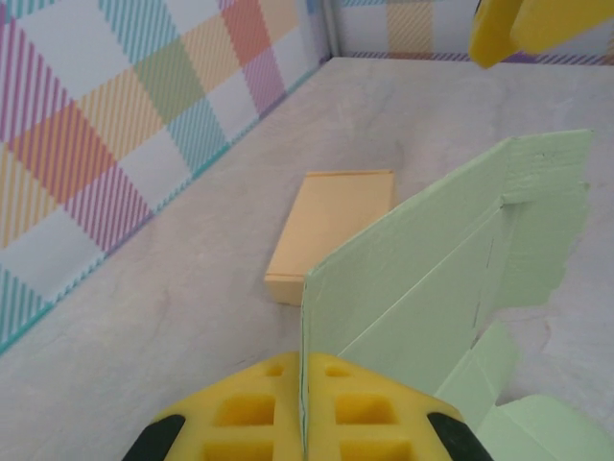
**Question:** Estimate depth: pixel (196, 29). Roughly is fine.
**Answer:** 21 inches

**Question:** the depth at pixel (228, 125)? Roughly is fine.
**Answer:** 25 inches

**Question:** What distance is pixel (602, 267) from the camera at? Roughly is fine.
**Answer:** 13 inches

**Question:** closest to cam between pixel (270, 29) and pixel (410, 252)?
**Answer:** pixel (410, 252)

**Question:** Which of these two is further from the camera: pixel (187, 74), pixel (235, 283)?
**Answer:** pixel (187, 74)

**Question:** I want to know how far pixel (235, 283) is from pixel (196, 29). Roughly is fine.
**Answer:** 15 inches

